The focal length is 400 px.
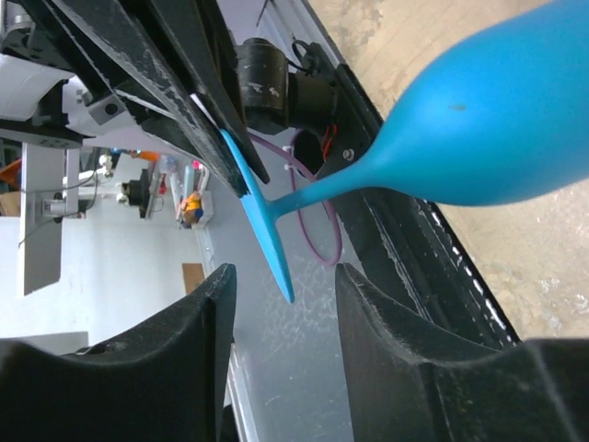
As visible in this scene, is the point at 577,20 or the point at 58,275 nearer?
the point at 577,20

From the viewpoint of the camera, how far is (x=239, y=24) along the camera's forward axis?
69.3 cm

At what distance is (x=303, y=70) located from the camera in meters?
0.543

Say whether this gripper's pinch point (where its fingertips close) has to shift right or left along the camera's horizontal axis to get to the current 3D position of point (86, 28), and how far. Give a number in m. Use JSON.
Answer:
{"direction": "left", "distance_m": 0.069}

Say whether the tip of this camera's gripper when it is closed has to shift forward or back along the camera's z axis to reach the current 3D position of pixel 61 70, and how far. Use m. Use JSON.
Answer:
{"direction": "forward", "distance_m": 0.154}

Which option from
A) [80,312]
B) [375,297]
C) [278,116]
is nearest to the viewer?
[375,297]

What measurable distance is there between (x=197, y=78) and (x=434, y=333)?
116 mm

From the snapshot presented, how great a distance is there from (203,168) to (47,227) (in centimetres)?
51.3

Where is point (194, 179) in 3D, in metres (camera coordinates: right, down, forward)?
(-0.225, -0.094, 0.900)

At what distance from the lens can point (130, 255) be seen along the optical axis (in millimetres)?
2771

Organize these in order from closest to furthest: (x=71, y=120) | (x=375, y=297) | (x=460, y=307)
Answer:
(x=375, y=297), (x=460, y=307), (x=71, y=120)

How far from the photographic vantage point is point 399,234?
15.80 inches

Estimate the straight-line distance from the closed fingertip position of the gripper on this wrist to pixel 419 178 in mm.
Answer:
66

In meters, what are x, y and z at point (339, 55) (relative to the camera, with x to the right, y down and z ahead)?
(0.056, -0.208, 0.505)

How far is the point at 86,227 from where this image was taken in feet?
8.980

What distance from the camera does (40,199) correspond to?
40.06 inches

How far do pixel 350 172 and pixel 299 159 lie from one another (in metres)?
0.401

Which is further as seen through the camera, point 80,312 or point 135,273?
point 135,273

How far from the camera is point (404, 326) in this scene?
0.280ft

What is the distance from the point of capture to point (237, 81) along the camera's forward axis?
0.197 m

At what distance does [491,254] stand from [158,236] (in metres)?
2.906

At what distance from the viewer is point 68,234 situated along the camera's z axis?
2.648 m

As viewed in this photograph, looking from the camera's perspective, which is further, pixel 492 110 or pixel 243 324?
pixel 243 324

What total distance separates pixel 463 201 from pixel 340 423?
15.33 inches

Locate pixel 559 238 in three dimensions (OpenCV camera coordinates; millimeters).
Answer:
(183, 12, 276)

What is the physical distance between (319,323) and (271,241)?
39.5 cm

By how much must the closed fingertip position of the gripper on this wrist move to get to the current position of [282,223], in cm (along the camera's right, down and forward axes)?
(-1.6, -1.4, 45.6)
